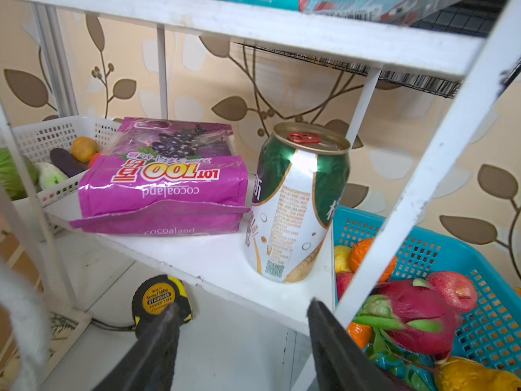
<question>If you guide a person sharing the camera's view toward the purple packet at (164,182) by clock directions, with 12 straight ahead, is it closer to 3 o'clock or 9 o'clock?</question>
<answer>9 o'clock</answer>
<question>Flicking between left and right images of a stereo camera here, which would appear to jump more: the can at (303,170) or the dragon fruit at (407,310)?</question>
<answer>the can</answer>
<question>Told to pick the object farther left in the photo, which should the robot choose: the purple packet at (164,182) or the can at (303,170)?</question>
<answer>the purple packet</answer>
<question>If you spun the picture half a turn, which of the can at (303,170) or the dragon fruit at (407,310) would sit lower in the frame?</question>
<answer>the can</answer>
<question>Suppose the dragon fruit at (407,310) leans over sideways onto the can at (303,170). Which side of the dragon fruit at (407,310) should be propped, right or left, camera's view?</question>
<answer>left</answer>
